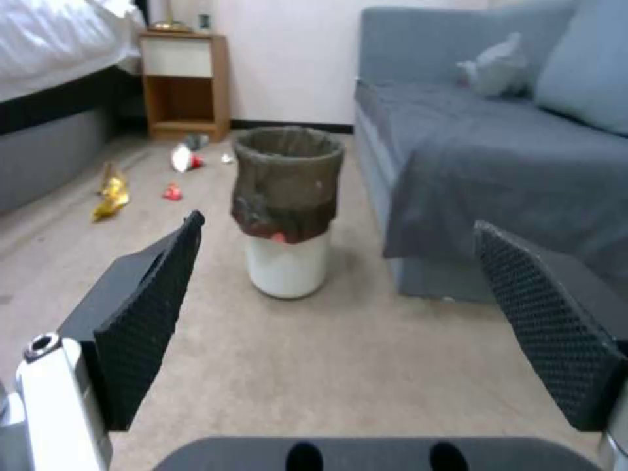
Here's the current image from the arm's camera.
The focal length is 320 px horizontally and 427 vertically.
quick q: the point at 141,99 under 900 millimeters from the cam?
no
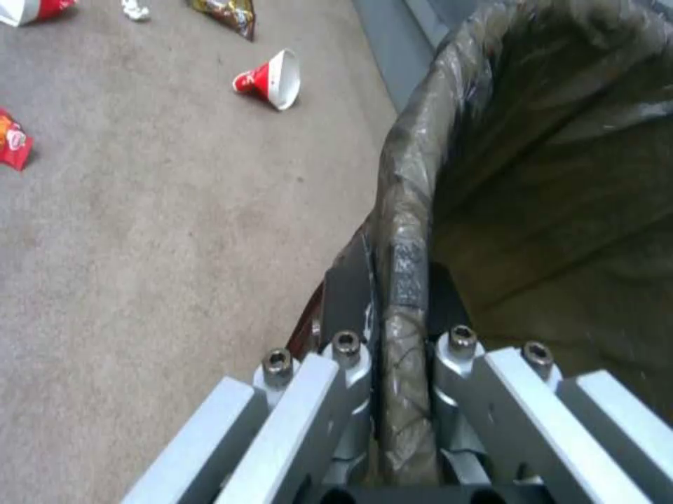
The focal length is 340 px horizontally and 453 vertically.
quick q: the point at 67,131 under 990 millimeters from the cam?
yes
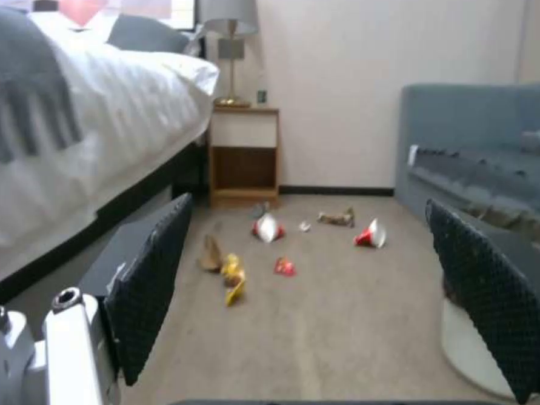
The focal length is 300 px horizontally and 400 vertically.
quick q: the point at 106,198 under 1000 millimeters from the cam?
yes
